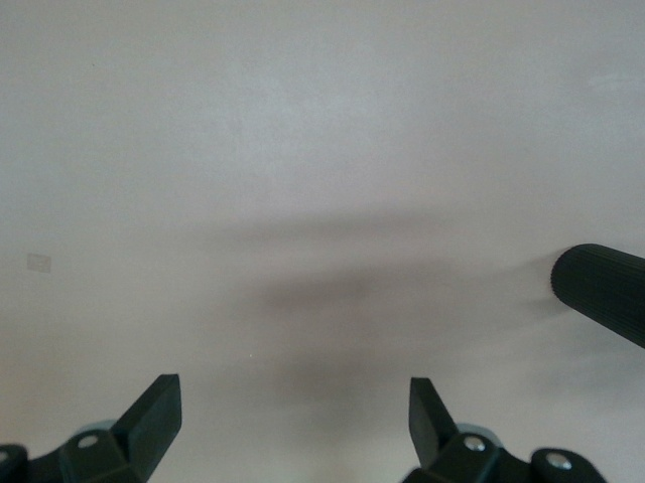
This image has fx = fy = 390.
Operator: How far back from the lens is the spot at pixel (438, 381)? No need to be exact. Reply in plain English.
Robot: The distance between the camera and the spot at pixel (438, 381) comes out to 22 inches.
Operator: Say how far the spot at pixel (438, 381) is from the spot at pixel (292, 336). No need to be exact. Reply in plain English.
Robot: Taking depth into account, the spot at pixel (438, 381) and the spot at pixel (292, 336) are 9 inches apart.
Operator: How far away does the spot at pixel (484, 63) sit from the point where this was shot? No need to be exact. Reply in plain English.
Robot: The scene depth at the spot at pixel (484, 63) is 19 inches.
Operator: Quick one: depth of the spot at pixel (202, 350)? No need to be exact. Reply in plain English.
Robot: Relative to the camera, the spot at pixel (202, 350) sits at a depth of 21 inches.
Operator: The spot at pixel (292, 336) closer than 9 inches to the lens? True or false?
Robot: False.
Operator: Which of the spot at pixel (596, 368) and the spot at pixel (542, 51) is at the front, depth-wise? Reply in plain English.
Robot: Between the spot at pixel (596, 368) and the spot at pixel (542, 51), the one more in the foreground is the spot at pixel (542, 51).
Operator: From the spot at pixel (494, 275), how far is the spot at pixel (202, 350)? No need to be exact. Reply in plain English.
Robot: Taking depth into account, the spot at pixel (494, 275) and the spot at pixel (202, 350) are 17 inches apart.
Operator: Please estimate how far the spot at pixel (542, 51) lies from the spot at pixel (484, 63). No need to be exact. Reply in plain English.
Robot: Measured in 3D, the distance from the spot at pixel (542, 51) to the spot at pixel (484, 63) is 3 inches.
